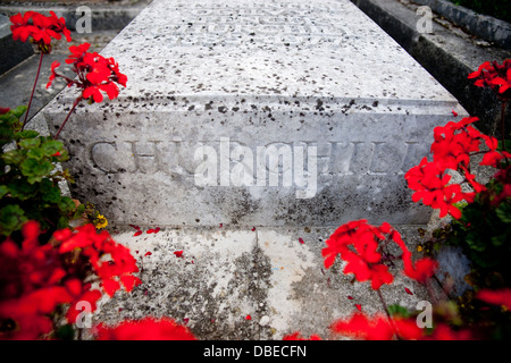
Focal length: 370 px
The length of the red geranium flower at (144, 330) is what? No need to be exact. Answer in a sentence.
The real-world length of the red geranium flower at (144, 330) comes to approximately 11 centimeters.
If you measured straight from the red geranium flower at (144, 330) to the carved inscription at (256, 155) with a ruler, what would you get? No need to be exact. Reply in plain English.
Straight-line distance, the red geranium flower at (144, 330) to the carved inscription at (256, 155): 32 centimeters.
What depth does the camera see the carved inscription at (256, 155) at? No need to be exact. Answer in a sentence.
The z-distance from the camera to the carved inscription at (256, 155) is 62 centimeters.
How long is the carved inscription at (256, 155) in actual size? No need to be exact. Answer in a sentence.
The maximum extent of the carved inscription at (256, 155) is roughly 56 centimeters.
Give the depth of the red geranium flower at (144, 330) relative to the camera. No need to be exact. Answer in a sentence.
Looking through the camera, the red geranium flower at (144, 330) is about 43 centimeters away.
